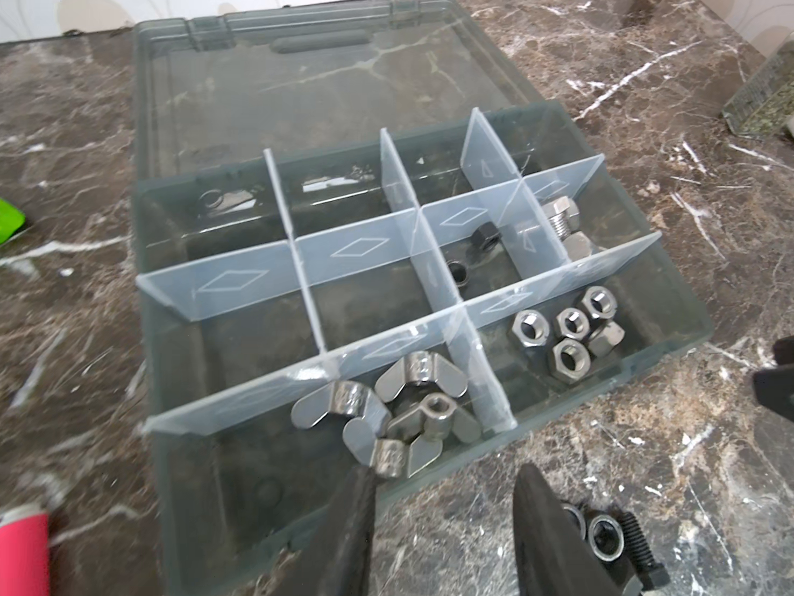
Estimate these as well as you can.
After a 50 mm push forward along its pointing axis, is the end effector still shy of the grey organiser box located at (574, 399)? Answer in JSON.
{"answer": true}
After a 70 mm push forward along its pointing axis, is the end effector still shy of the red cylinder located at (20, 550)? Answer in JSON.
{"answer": false}
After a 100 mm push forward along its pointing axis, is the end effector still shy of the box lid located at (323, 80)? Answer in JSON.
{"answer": true}
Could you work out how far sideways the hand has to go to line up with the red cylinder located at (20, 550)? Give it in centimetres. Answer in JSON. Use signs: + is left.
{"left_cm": 18.7}
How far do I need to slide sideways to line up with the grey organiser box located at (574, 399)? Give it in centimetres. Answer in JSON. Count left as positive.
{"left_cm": -6.9}
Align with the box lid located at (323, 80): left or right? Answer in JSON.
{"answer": "left"}
